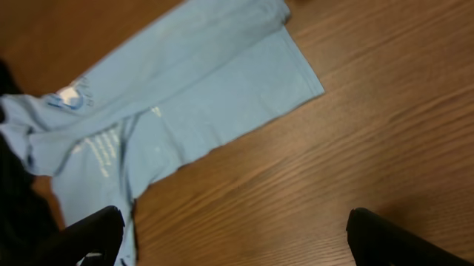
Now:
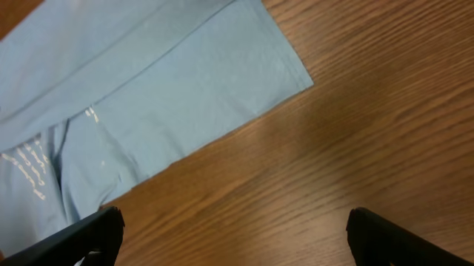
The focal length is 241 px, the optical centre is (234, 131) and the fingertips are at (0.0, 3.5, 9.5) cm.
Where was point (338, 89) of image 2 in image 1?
[343, 96]
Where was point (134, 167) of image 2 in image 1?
[181, 153]
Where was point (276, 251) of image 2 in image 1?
[289, 232]
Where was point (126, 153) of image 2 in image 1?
[176, 141]
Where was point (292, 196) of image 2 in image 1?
[305, 182]
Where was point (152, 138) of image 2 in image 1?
[198, 130]
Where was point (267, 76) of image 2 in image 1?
[289, 86]
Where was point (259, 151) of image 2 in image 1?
[280, 143]
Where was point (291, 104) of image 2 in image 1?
[307, 107]
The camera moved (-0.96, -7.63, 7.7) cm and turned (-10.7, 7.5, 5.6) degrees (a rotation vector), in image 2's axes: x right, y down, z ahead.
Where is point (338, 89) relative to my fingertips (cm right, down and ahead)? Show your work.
Match in image 1: (343, 96)
Lens distortion: small
With the camera's turn undone = (343, 96) rotated by (10.7, -7.5, -5.6) degrees = (305, 42)
Disparity in y = 42 - 89 = -47 px
Pixels from centre = 42 - 131 = -89 px
Depth = (focal length * move down - pixels from centre * move ahead) / disparity = (241 * (-7.63) - (-89) * 7.7) / (-47) = (-1838.83 - (-685.3)) / (-47) = -1153.53 / (-47) = 24.5 cm
Right of the camera = (x - centre x) * depth / focal length = (338 - 234) * 24.5 / 241 = 10.6 cm
Down from the camera = (y - centre y) * depth / focal length = (89 - 131) * 24.5 / 241 = -4.3 cm
From the fingertips = (right, down, depth) - fingertips = (10.6, -4.3, 24.5) - (0.0, 3.5, 9.5) = (10.6, -7.8, 15.0) cm
Would the fingertips close on that exact spot? no
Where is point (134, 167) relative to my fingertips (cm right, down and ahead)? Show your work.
Match in image 1: (181, 153)
Lens distortion: small
With the camera's turn undone = (181, 153) rotated by (10.7, -7.5, -5.6) degrees = (147, 115)
Disparity in y = 115 - 167 = -52 px
Pixels from centre = 115 - 131 = -16 px
Depth = (focal length * move down - pixels from centre * move ahead) / disparity = (241 * (-7.63) - (-16) * 7.7) / (-52) = (-1838.83 - (-123.2)) / (-52) = -1715.63 / (-52) = 33.0 cm
Right of the camera ≈ -13.9 cm
Down from the camera ≈ 4.9 cm
From the fingertips = (right, down, depth) - fingertips = (-13.9, 4.9, 33.0) - (0.0, 3.5, 9.5) = (-13.9, 1.4, 23.5) cm
Would the fingertips close on that exact spot? no
